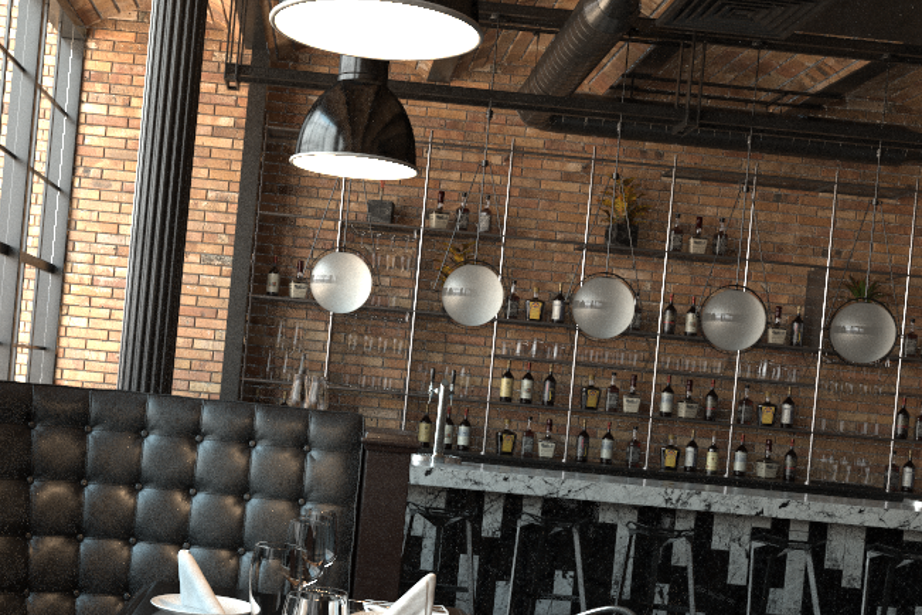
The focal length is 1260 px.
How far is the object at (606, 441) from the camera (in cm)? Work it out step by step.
Edges: (610, 422), (605, 465)
Actual span ≈ 30.1 cm
Span in pixels = √((610 - 605)² + (465 - 422)²) = 43 px
Depth = focal length · actual span / span in pixels = 1260 · 30.1 / 43 = 882.0 cm
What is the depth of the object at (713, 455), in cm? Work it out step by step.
Edges: (712, 434), (709, 475)
Actual span ≈ 28.9 cm
Span in pixels = √((712 - 709)² + (475 - 434)²) = 41 px
Depth = focal length · actual span / span in pixels = 1260 · 28.9 / 41 = 888.1 cm
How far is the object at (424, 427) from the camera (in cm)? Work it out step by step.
Edges: (429, 405), (429, 448)
Actual span ≈ 30.1 cm
Span in pixels = 448 - 405 = 43 px
Depth = focal length · actual span / span in pixels = 1260 · 30.1 / 43 = 882.0 cm
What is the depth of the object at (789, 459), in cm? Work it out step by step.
Edges: (791, 440), (786, 482)
Actual span ≈ 29.2 cm
Span in pixels = √((791 - 786)² + (482 - 440)²) = 42 px
Depth = focal length · actual span / span in pixels = 1260 · 29.2 / 42 = 876.0 cm
